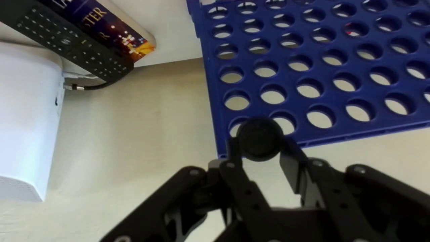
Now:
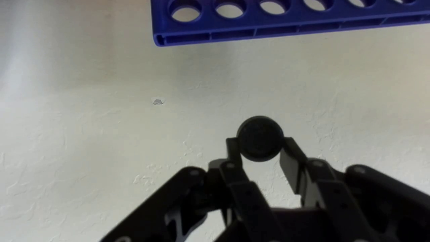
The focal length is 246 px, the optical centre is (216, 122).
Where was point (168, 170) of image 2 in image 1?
out of view
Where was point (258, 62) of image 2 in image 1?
hidden
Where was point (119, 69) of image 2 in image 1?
[168, 160]
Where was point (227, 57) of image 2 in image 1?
hidden
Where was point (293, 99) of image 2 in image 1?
hidden
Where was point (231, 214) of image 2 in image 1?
on the gripper
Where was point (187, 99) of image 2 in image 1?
hidden
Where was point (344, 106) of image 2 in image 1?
hidden
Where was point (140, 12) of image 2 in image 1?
[185, 106]
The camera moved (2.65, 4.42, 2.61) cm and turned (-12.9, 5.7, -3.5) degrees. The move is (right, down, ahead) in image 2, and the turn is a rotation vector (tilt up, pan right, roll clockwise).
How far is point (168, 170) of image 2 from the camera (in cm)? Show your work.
Same point in image 1: out of view, so can't triangulate
Depth ≈ 33.6 cm
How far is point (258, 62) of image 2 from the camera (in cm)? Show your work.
Same point in image 1: hidden, so can't triangulate
Depth ≈ 39.6 cm
